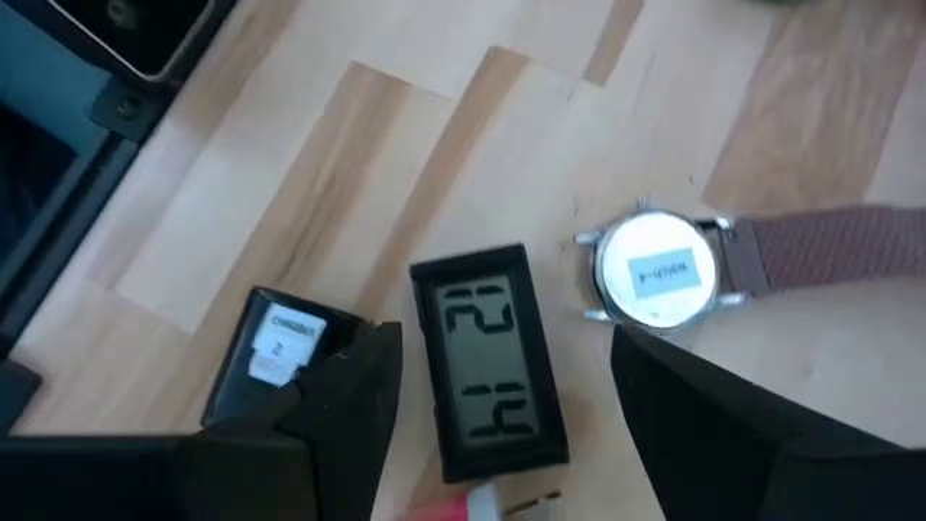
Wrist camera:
The real-world width of the black digital clock located at [485, 382] is close to 33mm.
The estimated depth of the watch located at [659, 275] from the camera is 138mm.
Physically, the black digital clock located at [485, 382] is about 62mm in length.
